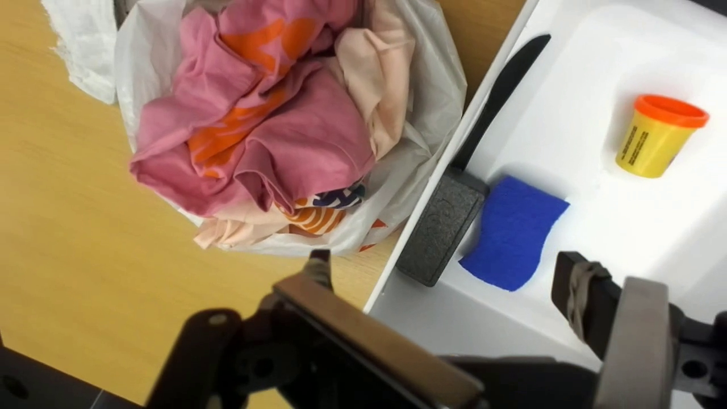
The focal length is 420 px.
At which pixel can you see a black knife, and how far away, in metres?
[502,94], 0.390 metres

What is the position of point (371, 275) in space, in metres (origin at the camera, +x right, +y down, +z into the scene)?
(0.008, 0.086, 0.521)

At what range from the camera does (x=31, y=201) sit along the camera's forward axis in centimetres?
64.7

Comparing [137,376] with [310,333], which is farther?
[137,376]

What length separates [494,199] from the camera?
40.9 cm

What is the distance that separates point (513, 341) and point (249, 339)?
422 mm

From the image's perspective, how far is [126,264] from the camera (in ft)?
2.136

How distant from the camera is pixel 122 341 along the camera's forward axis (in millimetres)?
748

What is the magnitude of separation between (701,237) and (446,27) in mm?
309

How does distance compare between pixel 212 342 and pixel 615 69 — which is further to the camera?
pixel 615 69

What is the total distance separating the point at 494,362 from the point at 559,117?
1.119 ft

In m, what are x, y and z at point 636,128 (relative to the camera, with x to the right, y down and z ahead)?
(0.223, -0.065, 0.343)

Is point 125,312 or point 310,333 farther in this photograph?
point 125,312

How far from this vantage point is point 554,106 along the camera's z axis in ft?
1.238

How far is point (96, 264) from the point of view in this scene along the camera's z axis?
671 mm

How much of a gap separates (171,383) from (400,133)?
11.43 inches

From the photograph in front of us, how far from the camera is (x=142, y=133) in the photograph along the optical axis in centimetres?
33.5

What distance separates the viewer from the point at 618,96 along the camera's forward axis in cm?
35.8

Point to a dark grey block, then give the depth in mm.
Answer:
[443,227], 424 mm

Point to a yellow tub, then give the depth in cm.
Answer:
(650,144), 33.7 cm
